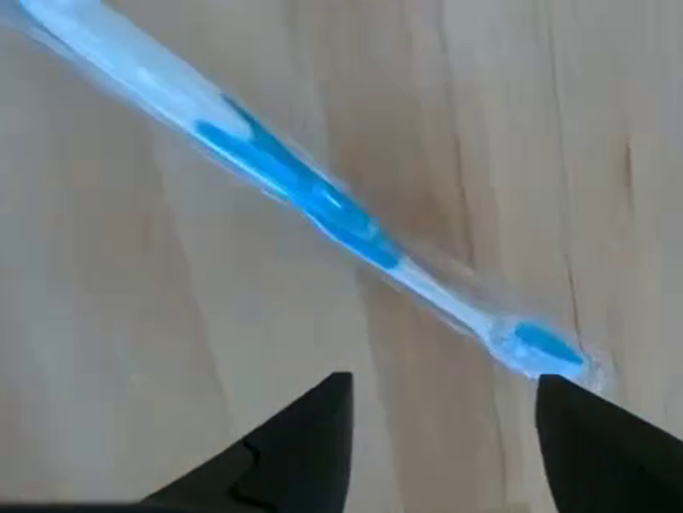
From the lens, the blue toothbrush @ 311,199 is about 5 inches away.
